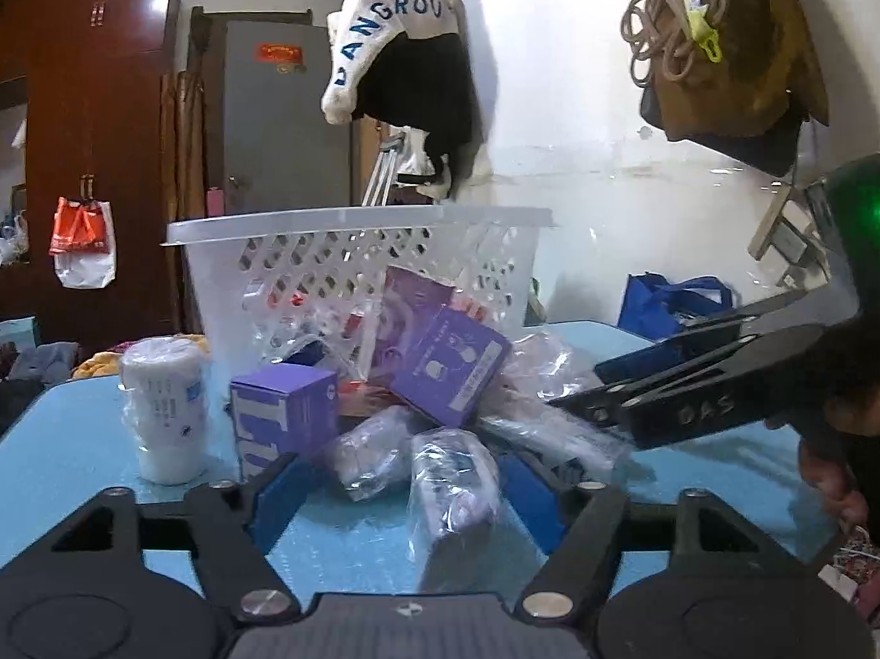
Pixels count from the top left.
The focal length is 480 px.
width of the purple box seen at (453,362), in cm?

My estimate is 4.0 centimetres.

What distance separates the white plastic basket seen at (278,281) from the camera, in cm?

The depth is 29.4 centimetres.

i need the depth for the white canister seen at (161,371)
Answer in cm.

It's 20.0 centimetres away.

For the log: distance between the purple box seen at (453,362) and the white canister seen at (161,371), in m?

Just about 0.138 metres.

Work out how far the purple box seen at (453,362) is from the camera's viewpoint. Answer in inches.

Approximately 8.9 inches.

